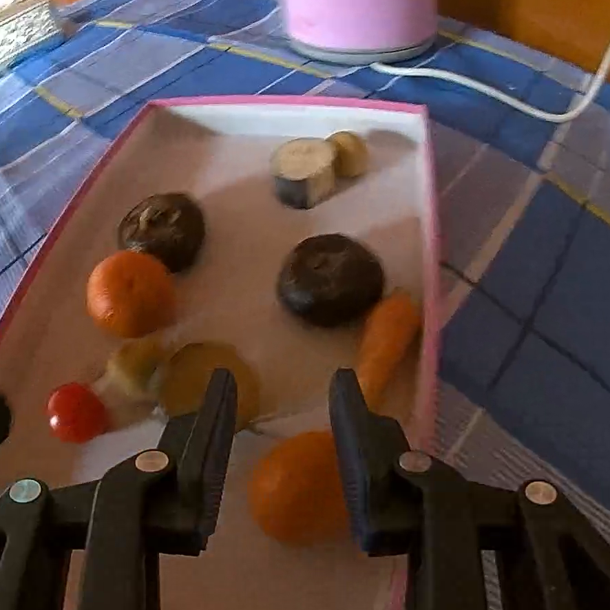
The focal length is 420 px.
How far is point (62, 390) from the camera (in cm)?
15.0
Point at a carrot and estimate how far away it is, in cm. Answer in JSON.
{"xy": [392, 323], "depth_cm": 15.7}
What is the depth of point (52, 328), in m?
0.194
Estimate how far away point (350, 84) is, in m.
0.303
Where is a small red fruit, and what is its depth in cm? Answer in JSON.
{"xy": [75, 410], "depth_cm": 14.5}
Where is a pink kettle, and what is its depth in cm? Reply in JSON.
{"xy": [377, 9], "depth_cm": 28.4}
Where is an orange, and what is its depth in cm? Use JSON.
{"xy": [128, 295], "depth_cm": 16.3}
